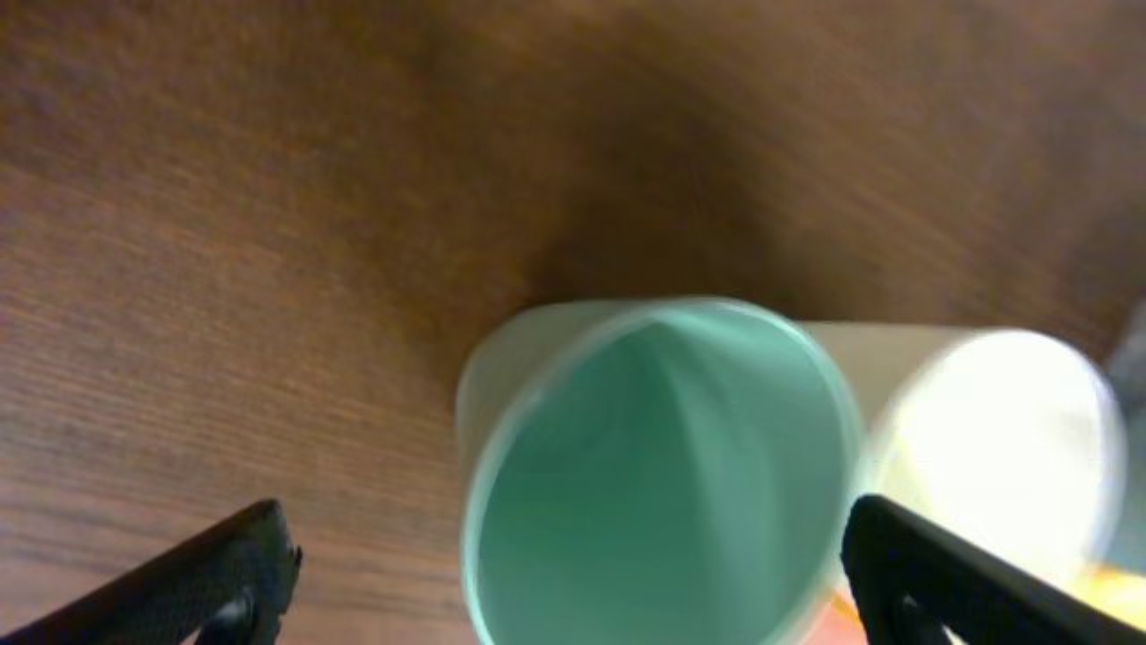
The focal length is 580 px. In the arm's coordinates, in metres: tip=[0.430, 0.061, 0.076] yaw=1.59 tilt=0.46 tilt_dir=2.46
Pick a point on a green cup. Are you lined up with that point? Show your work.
Green cup: at (686, 540)
Going straight down, the gripper lands at: (487, 406)
Offset right in the picture ≈ 0.039 m
Offset up in the picture ≈ -0.022 m
Picture right, in the arm's axes = (cos(yaw), sin(yaw)) = (cos(1.59), sin(1.59)) = (-0.019, 1.000)
Picture up, in the arm's axes = (-sin(yaw), cos(yaw)) = (-1.000, -0.019)
Move = offset right · picture right + offset up · picture up = 0.039 · (-0.019, 1.000) + (-0.022) · (-1.000, -0.019) = (0.021, 0.039) m
New position = tip + move = (0.430, 0.061) + (0.021, 0.039) = (0.451, 0.100) m
Length of the move = √(0.021² + 0.039²) = 0.044 m
Lined up (within 0.02 m)? 0.044 ≥ 0.02, so no
